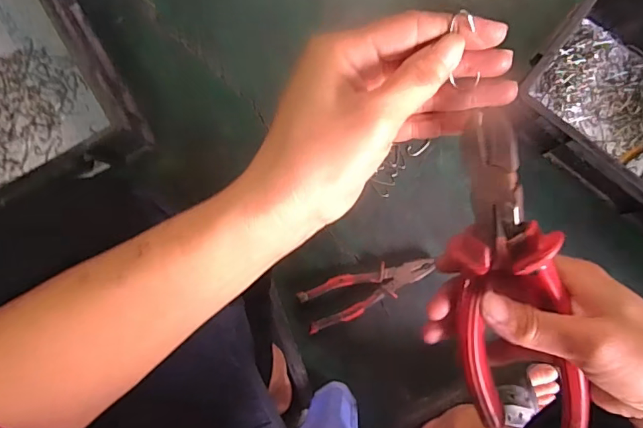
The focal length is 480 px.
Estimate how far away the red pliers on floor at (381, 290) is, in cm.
67.8
